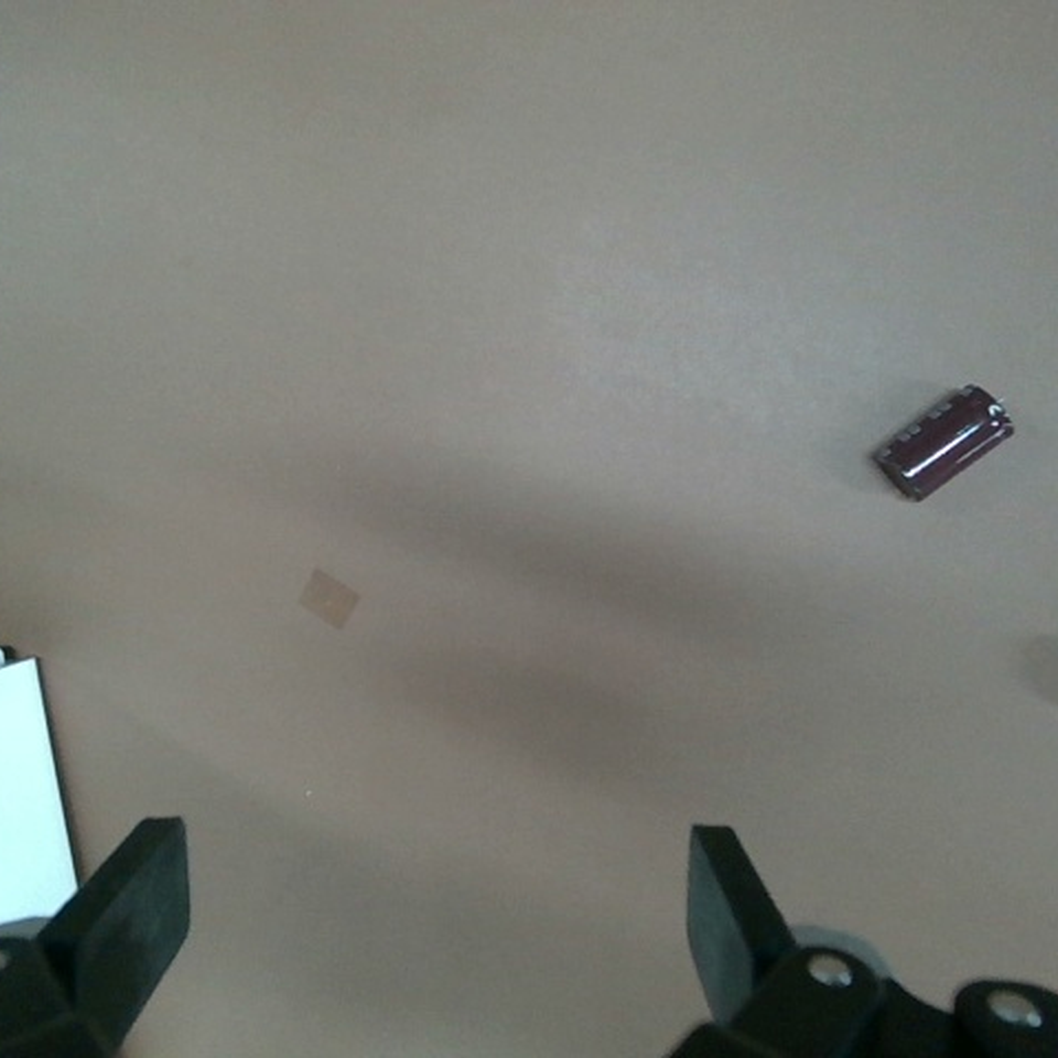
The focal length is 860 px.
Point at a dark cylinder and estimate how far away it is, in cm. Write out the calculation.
Position in the image: (942, 444)
Edges: (923, 413), (963, 468)
Span in the image = √((963 - 923)² + (468 - 413)²) = 68 px
True span ≈ 3.1 cm
Distance = focal length · true span / span in the image = 860 · 3.1 / 68 = 39.2 cm
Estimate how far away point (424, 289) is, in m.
0.445
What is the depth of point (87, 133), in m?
0.471
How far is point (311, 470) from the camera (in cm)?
46.8
